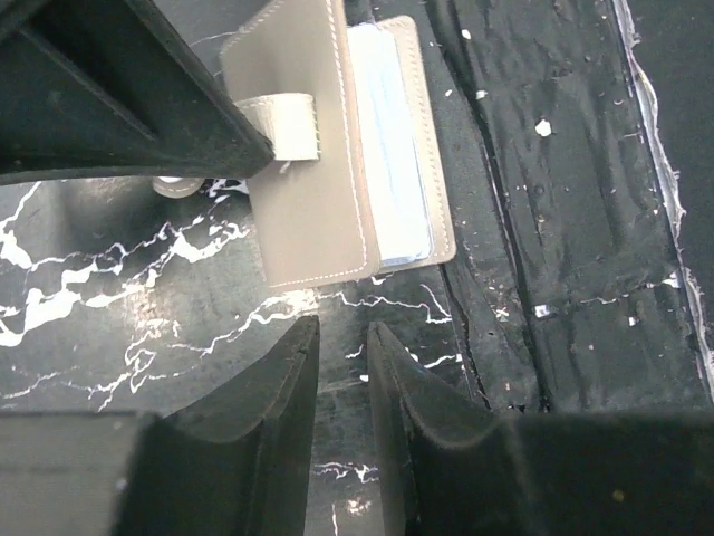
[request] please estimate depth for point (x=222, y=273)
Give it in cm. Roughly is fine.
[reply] About 22 cm
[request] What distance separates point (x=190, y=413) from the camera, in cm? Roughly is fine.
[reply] About 8 cm
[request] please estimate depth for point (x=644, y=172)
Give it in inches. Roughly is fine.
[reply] About 8 in
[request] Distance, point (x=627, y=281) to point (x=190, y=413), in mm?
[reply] About 191 mm
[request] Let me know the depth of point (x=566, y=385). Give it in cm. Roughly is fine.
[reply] About 21 cm
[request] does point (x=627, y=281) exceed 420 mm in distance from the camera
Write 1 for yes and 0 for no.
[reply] 0
